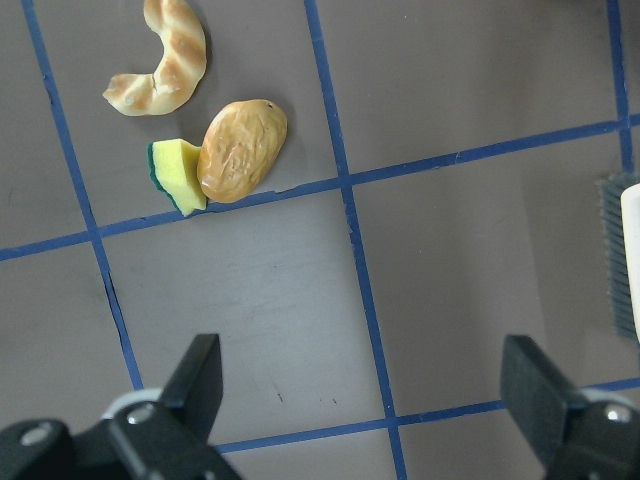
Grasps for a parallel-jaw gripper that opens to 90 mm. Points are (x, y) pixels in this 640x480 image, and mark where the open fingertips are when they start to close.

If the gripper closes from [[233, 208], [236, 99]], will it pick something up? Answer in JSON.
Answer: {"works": true}

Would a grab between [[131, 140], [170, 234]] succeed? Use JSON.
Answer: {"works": false, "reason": "slips"}

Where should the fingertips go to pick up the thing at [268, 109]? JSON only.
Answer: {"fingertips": [[204, 123], [248, 210]]}

